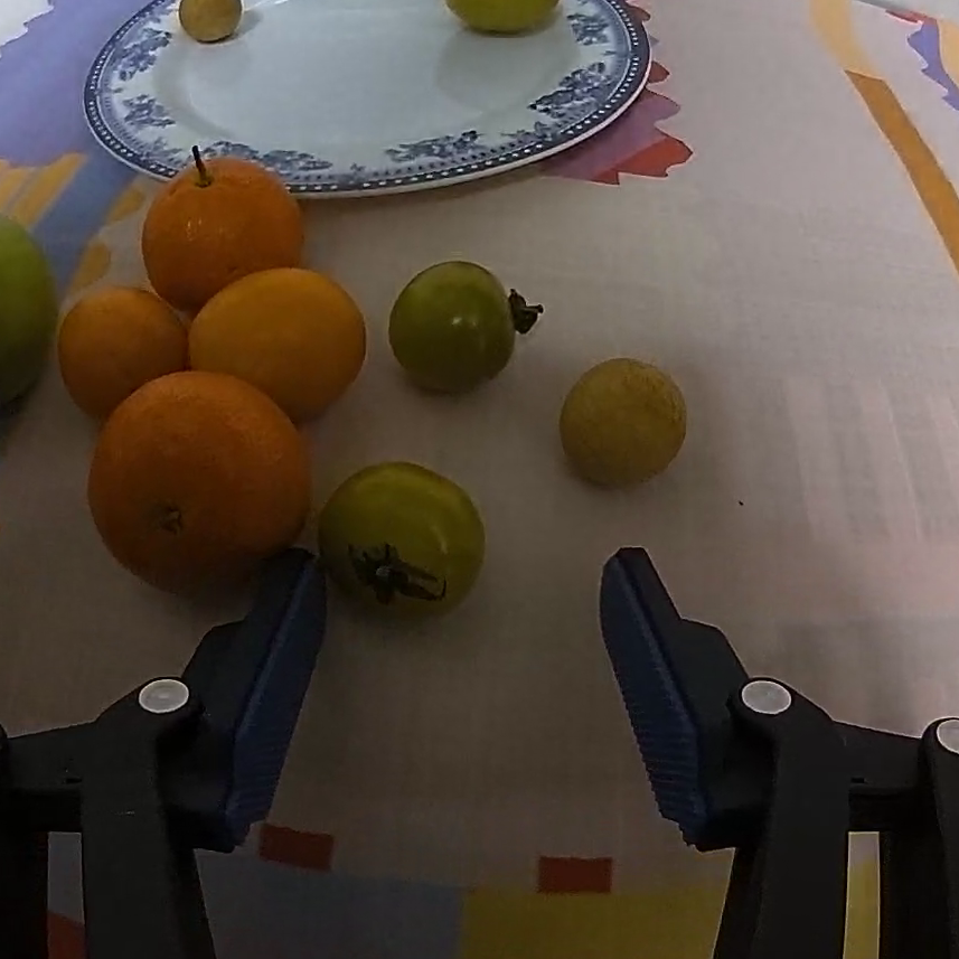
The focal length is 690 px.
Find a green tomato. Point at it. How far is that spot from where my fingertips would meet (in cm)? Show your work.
Where the fingertips would meet: at (469, 568), depth ≈ 12.9 cm
Green tomato: at (404, 541), depth ≈ 11.1 cm
Ahead = object depth - fingertip depth = 11.1 - 12.9 = -1.8 cm
Right of the fingertips ≈ -1.1 cm
Down from the fingertips ≈ -1.0 cm
Total distance = √(ahead² + right² + down²) = √((-1.8)² + (-1.1)² + (-1.0)²) = 2.3 cm
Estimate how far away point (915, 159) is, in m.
0.229
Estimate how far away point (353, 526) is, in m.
0.112
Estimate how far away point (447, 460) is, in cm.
14.7
